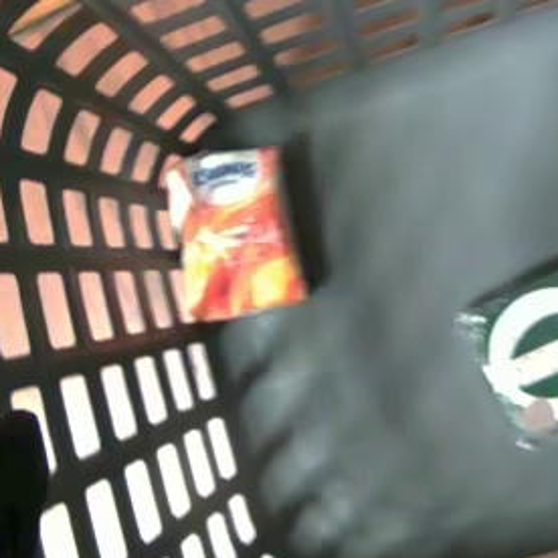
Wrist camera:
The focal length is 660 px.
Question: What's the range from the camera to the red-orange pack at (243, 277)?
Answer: 29.5 cm

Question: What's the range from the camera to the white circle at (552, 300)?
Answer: 28.2 cm

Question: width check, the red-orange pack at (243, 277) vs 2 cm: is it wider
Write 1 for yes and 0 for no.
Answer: 1

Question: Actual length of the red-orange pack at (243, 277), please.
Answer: 7.3 cm

